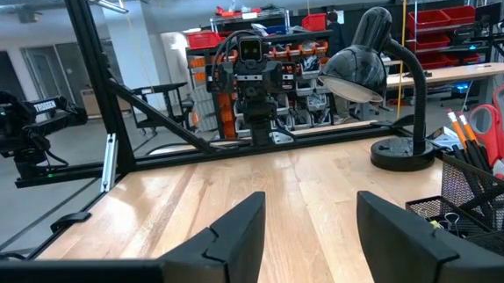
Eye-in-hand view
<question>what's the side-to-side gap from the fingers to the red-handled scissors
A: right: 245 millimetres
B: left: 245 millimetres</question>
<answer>A</answer>
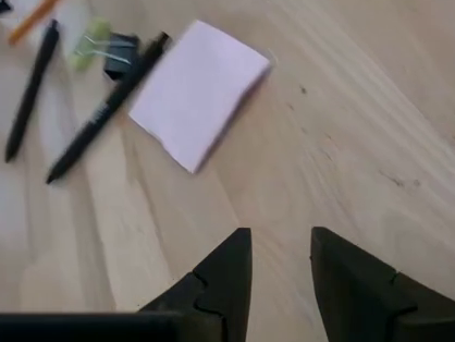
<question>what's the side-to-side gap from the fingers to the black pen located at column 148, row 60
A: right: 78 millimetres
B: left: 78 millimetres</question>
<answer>B</answer>
